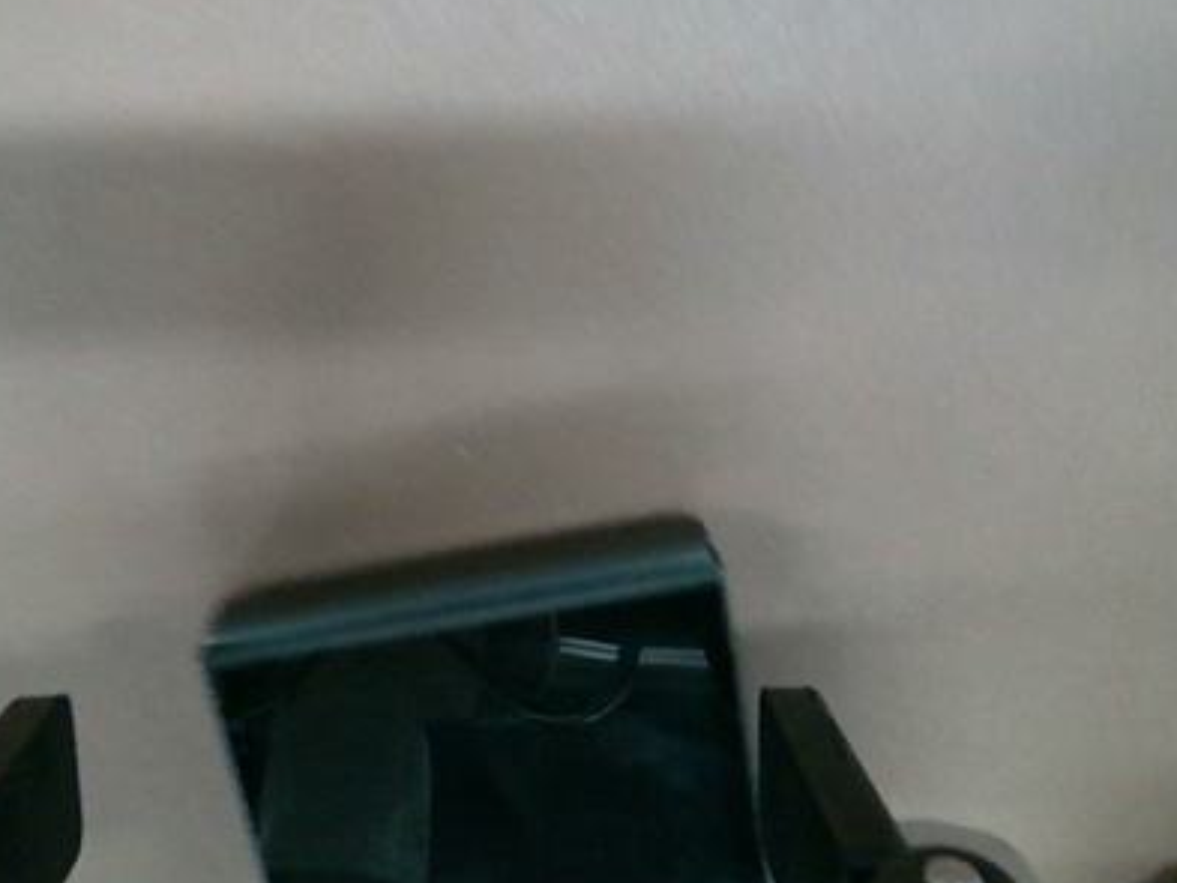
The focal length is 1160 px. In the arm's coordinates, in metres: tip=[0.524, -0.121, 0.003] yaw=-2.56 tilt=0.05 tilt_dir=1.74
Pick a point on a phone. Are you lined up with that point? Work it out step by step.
Phone: at (489, 797)
Spot straight below the gripper: (419, 713)
Error right in the image ≈ 0.011 m
Error up in the image ≈ -0.013 m
Image right, in the arm's axes = (cos(yaw), sin(yaw)) = (cos(-2.56), sin(-2.56)) = (-0.836, -0.549)
Image up, in the arm's axes = (-sin(yaw), cos(yaw)) = (0.549, -0.836)
Move = error right × image right + error up × image up = 0.011 × (-0.836, -0.549) + (-0.013) × (0.549, -0.836) = (-0.016, 0.005) m
Goal = tip + move = (0.524, -0.121) + (-0.016, 0.005) = (0.508, -0.116) m
Length of the move = √((-0.016)² + 0.005²) = 0.017 m
Lined up (within 0.02 m)? 0.017 < 0.02, so yes
